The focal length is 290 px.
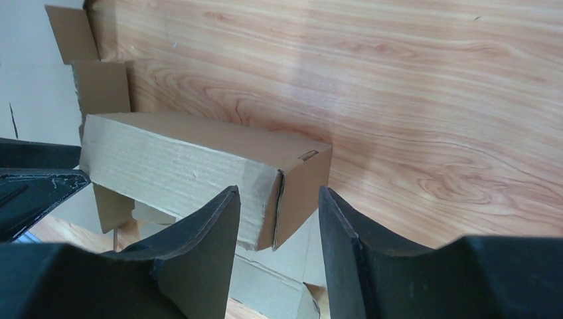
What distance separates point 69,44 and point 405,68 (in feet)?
1.083

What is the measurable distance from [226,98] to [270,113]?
0.161 ft

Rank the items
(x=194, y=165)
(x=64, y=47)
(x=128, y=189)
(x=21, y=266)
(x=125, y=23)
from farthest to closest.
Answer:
(x=125, y=23)
(x=64, y=47)
(x=128, y=189)
(x=194, y=165)
(x=21, y=266)

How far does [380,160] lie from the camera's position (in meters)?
0.219

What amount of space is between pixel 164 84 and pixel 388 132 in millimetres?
233

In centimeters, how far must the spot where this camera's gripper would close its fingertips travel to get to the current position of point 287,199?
2.1

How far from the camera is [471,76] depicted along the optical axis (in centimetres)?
18.1

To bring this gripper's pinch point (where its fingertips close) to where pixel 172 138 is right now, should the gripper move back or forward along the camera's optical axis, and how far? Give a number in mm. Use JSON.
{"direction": "forward", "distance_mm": 40}

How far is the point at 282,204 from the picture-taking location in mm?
161

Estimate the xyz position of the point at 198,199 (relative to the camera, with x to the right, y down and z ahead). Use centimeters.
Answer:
(-4.9, 2.5, 17.5)

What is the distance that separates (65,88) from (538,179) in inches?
20.39

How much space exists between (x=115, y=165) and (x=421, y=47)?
231 millimetres

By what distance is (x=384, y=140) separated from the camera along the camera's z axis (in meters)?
0.215

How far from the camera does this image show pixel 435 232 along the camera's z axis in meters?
0.212

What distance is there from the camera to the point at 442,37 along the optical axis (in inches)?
7.23

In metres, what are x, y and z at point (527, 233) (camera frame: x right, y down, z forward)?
(0.164, 0.050, 0.186)

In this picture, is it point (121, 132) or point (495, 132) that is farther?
point (121, 132)

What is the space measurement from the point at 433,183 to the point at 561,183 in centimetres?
6.9

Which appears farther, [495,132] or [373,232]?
[495,132]

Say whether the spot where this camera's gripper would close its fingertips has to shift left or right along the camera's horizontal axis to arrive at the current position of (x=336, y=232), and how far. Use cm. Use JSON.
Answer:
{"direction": "right", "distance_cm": 2.6}

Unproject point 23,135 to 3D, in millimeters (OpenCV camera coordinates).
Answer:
(-429, -37, 475)

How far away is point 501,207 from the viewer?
0.189 meters

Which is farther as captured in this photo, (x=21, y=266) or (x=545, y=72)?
(x=545, y=72)

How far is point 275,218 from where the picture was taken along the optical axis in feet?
0.536

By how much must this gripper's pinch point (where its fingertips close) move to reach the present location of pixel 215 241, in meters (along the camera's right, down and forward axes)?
(-0.016, 0.011, -0.052)

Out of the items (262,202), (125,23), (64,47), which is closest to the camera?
(262,202)

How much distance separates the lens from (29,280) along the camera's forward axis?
0.104 ft
